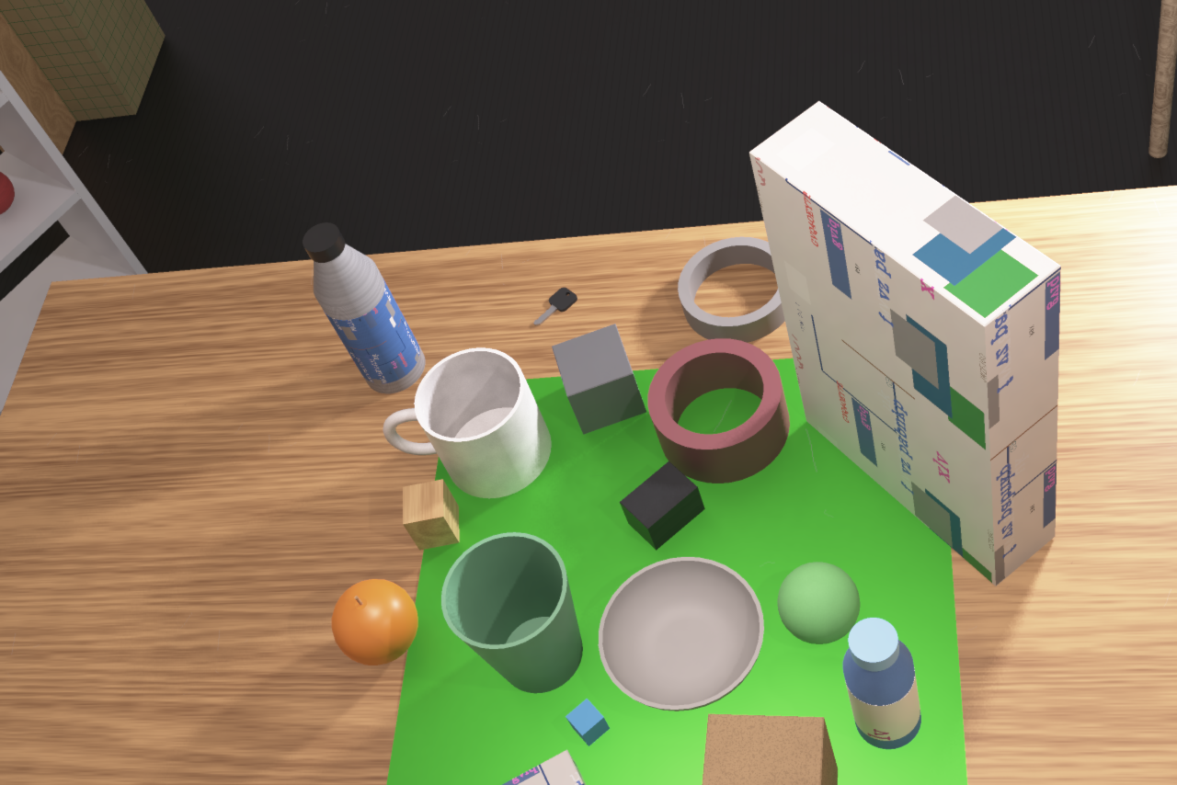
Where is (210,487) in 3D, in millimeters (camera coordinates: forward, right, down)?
(1273, -319, 80)

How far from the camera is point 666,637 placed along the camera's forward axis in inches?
42.76

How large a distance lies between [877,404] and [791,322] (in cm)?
8.8

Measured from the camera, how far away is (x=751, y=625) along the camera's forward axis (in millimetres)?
1061

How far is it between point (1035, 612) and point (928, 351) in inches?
9.68

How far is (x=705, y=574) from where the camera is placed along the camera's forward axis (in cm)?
108.8

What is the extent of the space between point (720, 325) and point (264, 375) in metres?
0.412

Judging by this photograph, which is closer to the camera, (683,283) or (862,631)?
(862,631)

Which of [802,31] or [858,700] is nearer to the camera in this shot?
[858,700]

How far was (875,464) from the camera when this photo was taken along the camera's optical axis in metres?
1.100

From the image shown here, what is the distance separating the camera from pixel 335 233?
45.90 inches

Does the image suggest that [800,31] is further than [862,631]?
Yes

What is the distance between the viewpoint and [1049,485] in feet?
3.293

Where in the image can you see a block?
(588, 722)

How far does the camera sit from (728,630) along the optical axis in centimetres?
107.7

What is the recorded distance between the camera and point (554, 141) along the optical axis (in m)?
2.793

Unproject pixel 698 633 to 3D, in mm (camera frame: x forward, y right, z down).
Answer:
(1082, 79, 173)

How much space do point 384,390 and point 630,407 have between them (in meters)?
0.223
